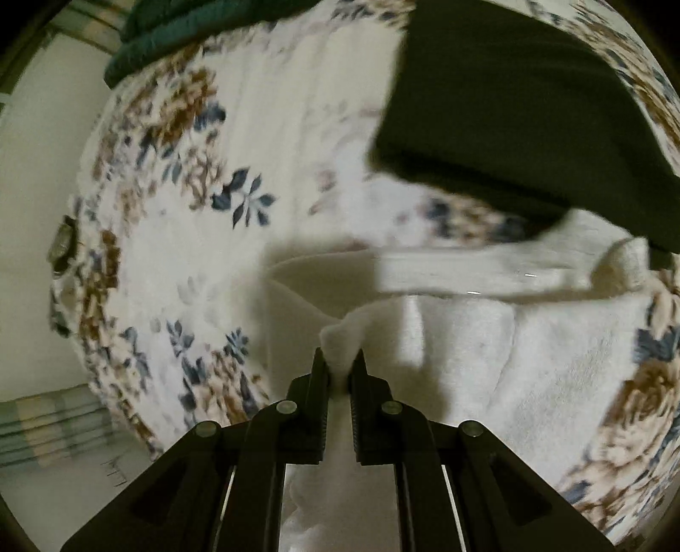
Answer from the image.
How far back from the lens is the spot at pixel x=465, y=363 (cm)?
14.9 centimeters
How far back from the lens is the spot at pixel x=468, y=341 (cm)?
14.9 centimeters
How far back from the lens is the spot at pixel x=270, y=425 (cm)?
6.9 centimeters
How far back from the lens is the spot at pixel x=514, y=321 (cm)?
14.5 centimeters
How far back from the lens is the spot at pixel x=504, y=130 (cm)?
13.1 centimeters
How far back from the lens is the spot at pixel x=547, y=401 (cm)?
13.6 centimeters
